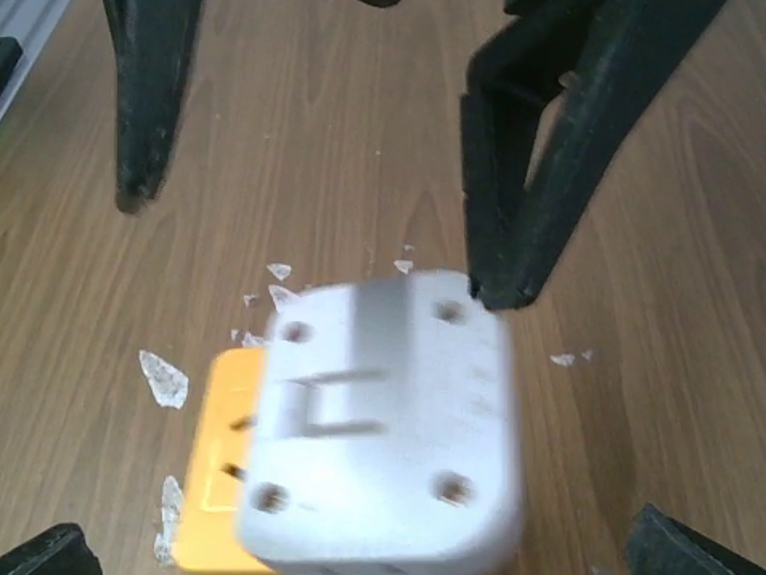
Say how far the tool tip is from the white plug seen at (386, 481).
About 23 millimeters.
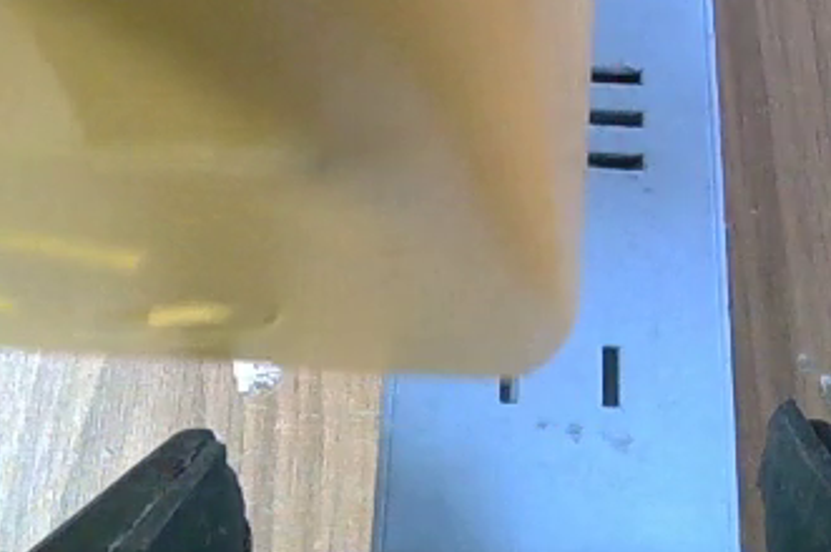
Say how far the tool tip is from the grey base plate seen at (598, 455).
About 25 millimeters.
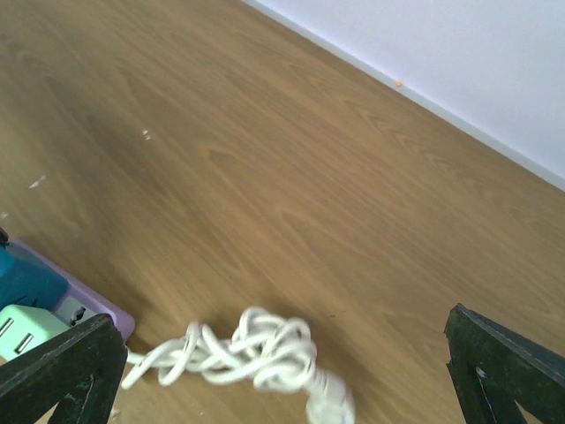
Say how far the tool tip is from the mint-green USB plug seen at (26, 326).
About 203 millimeters.
